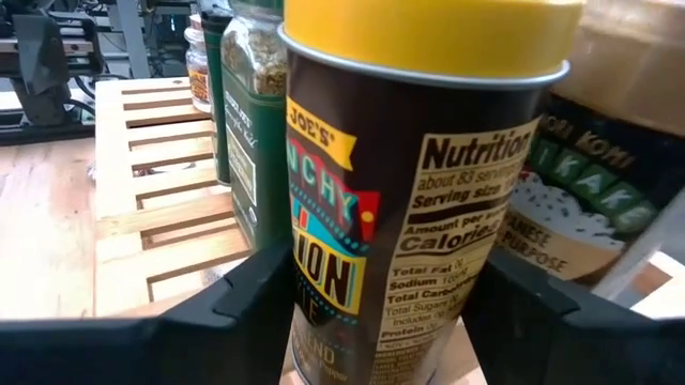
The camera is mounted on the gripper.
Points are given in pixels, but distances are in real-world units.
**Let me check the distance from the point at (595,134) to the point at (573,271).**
1.7 in

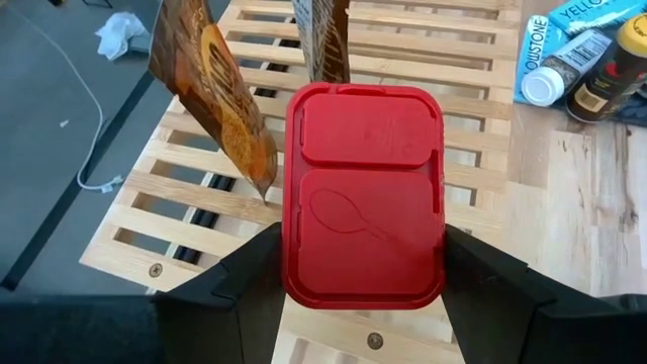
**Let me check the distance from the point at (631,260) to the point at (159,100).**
68.9 in

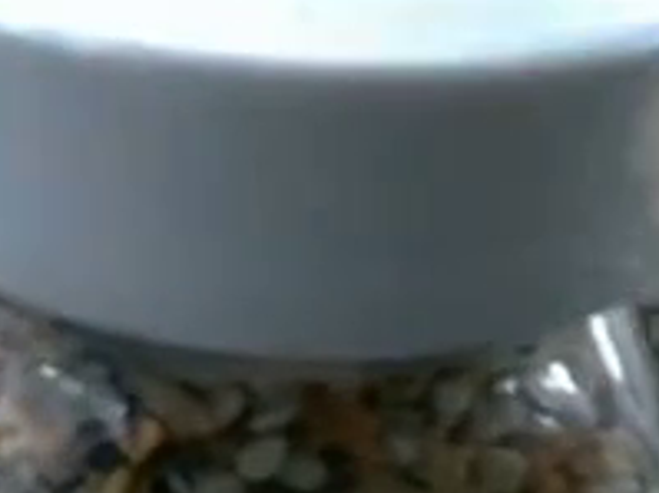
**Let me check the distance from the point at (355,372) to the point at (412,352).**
0.2 in

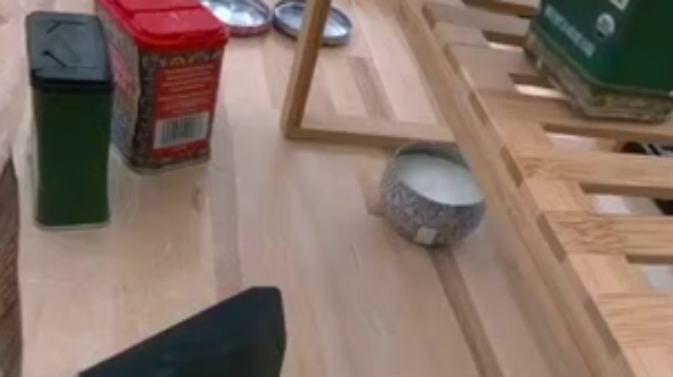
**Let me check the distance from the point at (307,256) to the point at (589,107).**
8.0 in

